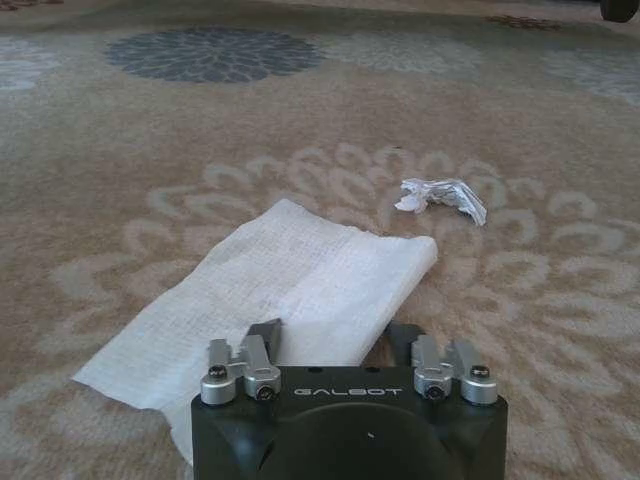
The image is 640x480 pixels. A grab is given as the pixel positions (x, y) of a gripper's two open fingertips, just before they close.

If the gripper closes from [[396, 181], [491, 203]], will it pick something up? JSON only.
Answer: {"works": false, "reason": "slips"}

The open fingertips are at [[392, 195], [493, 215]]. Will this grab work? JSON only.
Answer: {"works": true}

